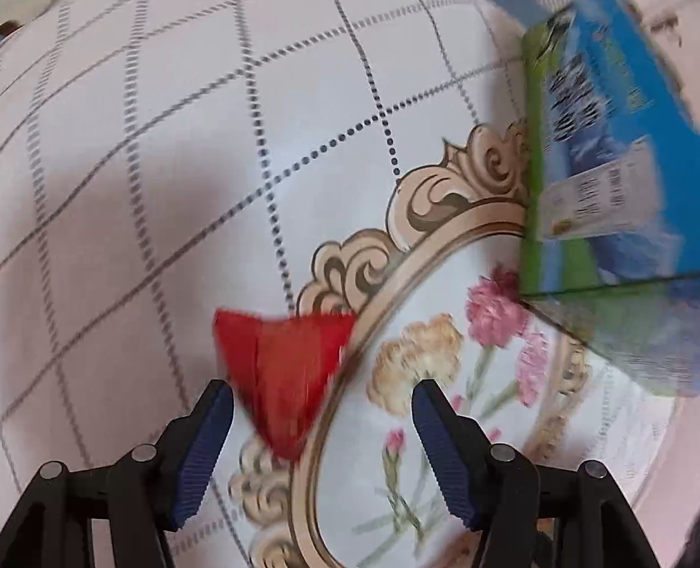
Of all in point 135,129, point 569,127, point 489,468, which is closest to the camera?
point 489,468

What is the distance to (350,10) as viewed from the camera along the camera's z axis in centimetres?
13.5

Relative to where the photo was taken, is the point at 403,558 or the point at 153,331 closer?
the point at 153,331

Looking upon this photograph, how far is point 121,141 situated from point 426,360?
158mm

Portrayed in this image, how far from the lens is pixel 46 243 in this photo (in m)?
0.10

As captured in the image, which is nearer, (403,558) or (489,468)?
(489,468)

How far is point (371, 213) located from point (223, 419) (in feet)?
0.31

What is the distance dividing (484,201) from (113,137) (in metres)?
0.17

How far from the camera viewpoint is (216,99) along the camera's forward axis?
4.62 inches

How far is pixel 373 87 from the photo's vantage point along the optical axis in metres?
0.14

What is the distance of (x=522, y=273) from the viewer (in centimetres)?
15.7

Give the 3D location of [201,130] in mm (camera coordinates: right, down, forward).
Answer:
(-57, -61, 116)

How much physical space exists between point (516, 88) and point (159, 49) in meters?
0.19

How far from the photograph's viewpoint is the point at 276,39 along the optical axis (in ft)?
0.41

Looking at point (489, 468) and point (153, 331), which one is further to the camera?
point (153, 331)

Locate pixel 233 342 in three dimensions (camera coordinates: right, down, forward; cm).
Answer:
(-4.2, 2.1, 11.7)

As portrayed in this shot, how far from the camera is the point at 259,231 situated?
12.4 centimetres

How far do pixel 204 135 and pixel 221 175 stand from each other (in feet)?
0.06

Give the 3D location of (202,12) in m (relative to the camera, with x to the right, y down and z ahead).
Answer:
(-0.067, -0.132, 0.116)

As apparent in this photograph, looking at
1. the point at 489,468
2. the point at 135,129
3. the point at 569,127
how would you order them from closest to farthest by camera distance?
1. the point at 489,468
2. the point at 135,129
3. the point at 569,127

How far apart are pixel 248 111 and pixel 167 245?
0.202ft

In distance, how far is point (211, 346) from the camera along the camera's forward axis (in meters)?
0.12

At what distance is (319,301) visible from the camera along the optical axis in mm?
132
